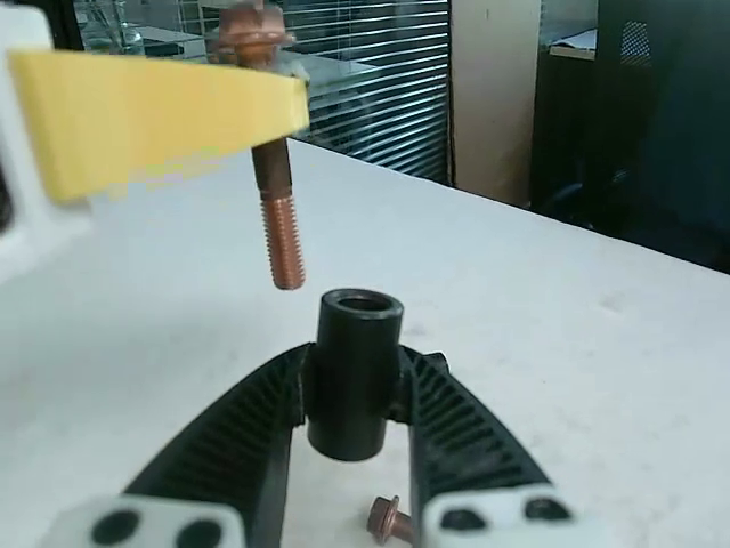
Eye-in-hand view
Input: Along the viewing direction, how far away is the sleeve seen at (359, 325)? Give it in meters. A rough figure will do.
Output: 0.12 m, roughly.
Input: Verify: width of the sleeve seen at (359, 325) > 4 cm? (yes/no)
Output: No
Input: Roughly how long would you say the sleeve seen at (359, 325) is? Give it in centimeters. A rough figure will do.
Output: I'd say 4 cm.
